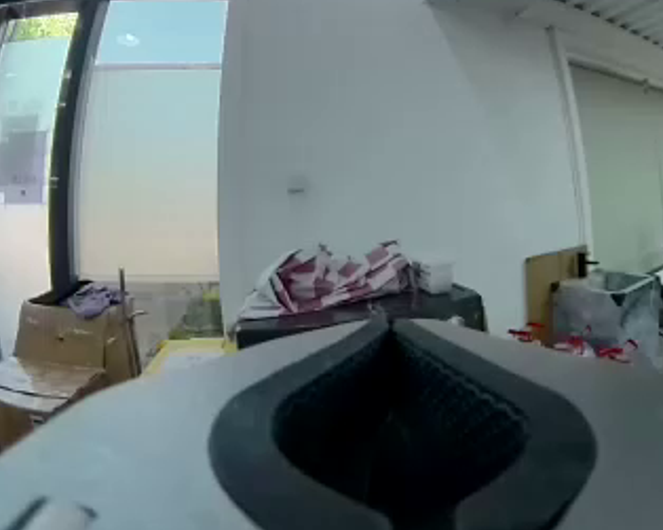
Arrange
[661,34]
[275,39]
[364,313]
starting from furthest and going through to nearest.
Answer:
[661,34]
[275,39]
[364,313]

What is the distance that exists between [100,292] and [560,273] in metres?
2.475

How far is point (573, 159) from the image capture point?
1682 mm

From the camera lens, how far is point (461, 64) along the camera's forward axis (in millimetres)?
1465

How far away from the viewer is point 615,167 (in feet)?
6.410

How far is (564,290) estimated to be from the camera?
1.654 m

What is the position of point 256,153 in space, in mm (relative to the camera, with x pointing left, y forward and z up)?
(355, 1398, 494)

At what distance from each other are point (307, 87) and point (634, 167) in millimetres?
2931

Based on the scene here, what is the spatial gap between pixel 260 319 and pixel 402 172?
1.079 metres

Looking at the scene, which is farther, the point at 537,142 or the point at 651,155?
the point at 651,155

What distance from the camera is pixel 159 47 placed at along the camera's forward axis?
1470 mm

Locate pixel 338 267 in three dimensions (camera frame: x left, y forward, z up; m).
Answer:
(-0.021, 0.951, -0.007)

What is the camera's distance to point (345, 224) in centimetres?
151.2

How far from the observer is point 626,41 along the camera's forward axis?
165.4cm

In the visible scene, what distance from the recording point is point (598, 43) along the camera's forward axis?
1611 millimetres

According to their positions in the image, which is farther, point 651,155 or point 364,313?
point 651,155

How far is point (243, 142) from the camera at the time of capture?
4.525ft

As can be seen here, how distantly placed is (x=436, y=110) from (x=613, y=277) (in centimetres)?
158.5

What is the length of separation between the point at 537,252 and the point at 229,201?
5.690 feet

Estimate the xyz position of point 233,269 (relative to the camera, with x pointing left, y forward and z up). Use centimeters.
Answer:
(43.9, 146.7, -2.8)

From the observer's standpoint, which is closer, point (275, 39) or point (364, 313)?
point (364, 313)

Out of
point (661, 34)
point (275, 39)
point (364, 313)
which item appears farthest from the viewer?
point (661, 34)

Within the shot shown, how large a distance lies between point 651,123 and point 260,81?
144.32 inches
